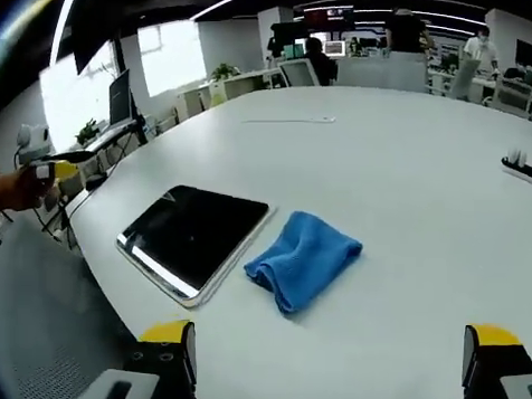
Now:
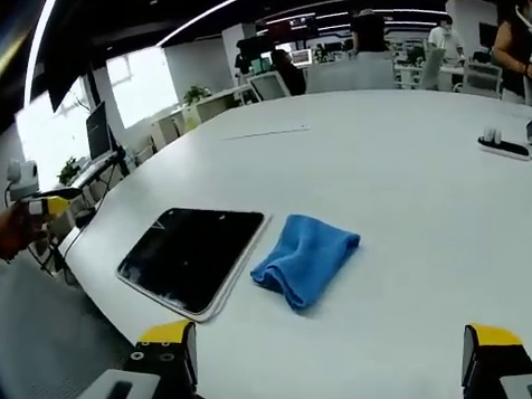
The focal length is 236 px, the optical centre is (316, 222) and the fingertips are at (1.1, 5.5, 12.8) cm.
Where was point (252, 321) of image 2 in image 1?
[239, 317]
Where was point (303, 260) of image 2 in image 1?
[298, 263]
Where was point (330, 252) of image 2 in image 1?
[328, 258]
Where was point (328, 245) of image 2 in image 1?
[327, 250]
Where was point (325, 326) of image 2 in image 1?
[315, 333]
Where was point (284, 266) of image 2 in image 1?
[278, 266]
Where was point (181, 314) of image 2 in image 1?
[173, 296]
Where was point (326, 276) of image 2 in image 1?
[320, 284]
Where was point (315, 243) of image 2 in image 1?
[315, 245]
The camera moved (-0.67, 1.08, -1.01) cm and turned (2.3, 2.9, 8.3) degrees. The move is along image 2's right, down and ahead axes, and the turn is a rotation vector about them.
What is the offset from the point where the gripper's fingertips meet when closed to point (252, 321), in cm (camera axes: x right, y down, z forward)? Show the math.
Same point in image 1: (239, 317)
Lens distortion: too large to triangulate
Depth ≈ 19.0 cm
Right of the camera ≈ -5.7 cm
Down from the camera ≈ 8.8 cm
Offset = (right, down, depth) - fingertips = (-5.7, 8.8, 19.0) - (1.1, 5.5, 12.8) = (-6.8, 3.3, 6.2) cm
Between the fingers? no
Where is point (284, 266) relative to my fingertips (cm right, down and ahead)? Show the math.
Same point in image 1: (278, 266)
Lens distortion: small
With the camera's turn undone = (278, 266) rotated by (-2.3, -2.9, -8.3) degrees = (273, 282)
Shift in y = 282 - 266 = 16 px
Pixels from centre = 282 - 222 = 60 px
Depth = (focal length × move down - pixels from centre × move ahead) / shift = (236 × 1.08 - 60 × (-1.01)) / 16 = (254.88 - (-60.6)) / 16 = 315.48 / 16 = 19.7 cm
Right of the camera = (x - centre x) × depth / focal length = (284 - 316) × 19.7 / 236 = -2.7 cm
Down from the camera = (y - centre y) × depth / focal length = (266 - 222) × 19.7 / 236 = 3.7 cm
Offset = (right, down, depth) - fingertips = (-2.7, 3.7, 19.7) - (1.1, 5.5, 12.8) = (-3.8, -1.8, 6.9) cm
Between the fingers? no
